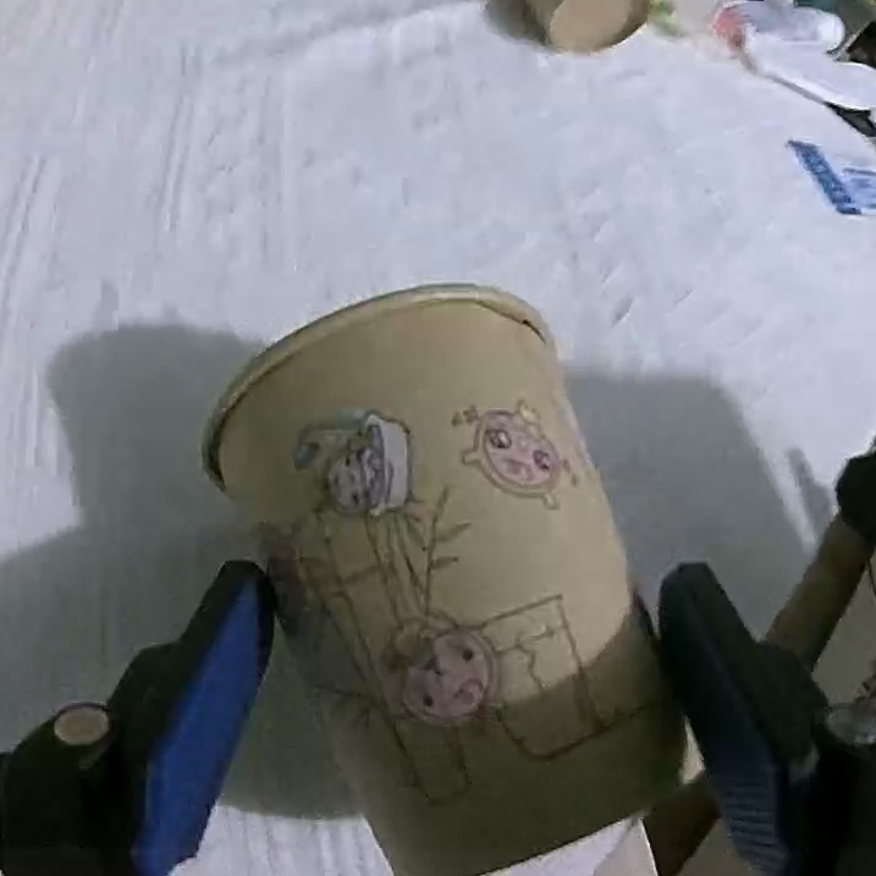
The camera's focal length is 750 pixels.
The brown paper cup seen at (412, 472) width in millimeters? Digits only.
55
